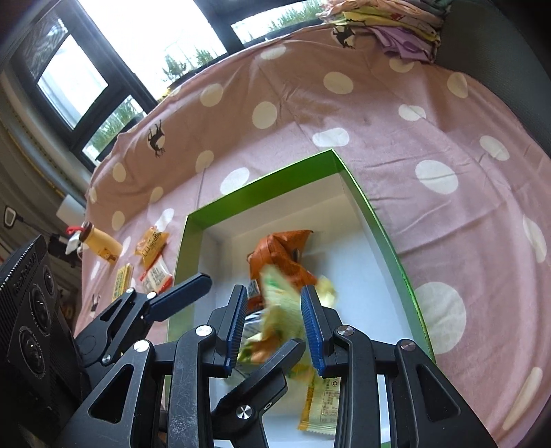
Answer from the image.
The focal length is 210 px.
Looking at point (x=112, y=249) and point (x=118, y=339), the one further back is point (x=112, y=249).
The estimated distance from point (x=168, y=216) to point (x=237, y=232) is 24.9cm.
Point (x=345, y=113) sits 35.5cm from the camera.
From the look of it, point (x=361, y=404) is 4.2cm from the camera.
